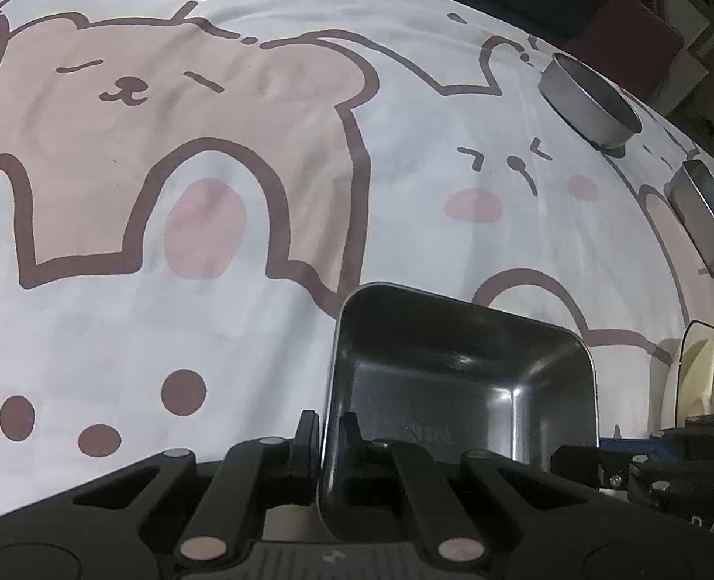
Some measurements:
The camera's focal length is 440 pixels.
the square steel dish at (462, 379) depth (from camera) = 21.1 cm.
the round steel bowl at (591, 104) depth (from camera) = 34.7 cm.
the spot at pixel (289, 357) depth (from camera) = 20.1 cm.
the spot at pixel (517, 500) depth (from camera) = 7.2 cm.
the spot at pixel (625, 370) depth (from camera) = 26.8 cm.
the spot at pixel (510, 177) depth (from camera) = 31.0 cm.
